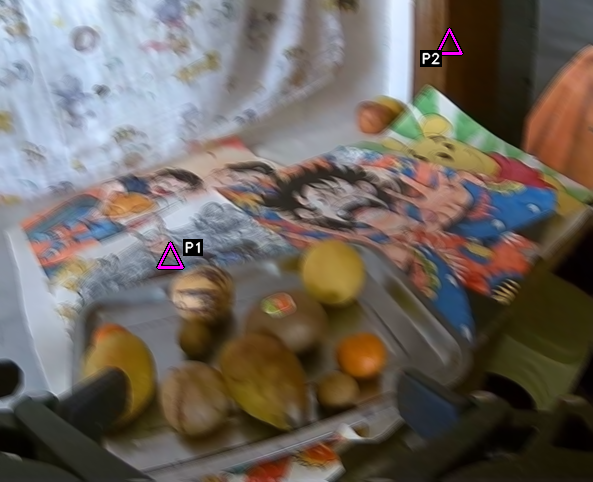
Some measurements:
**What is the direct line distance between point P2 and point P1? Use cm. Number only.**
64.8

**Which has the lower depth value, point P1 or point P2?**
point P1

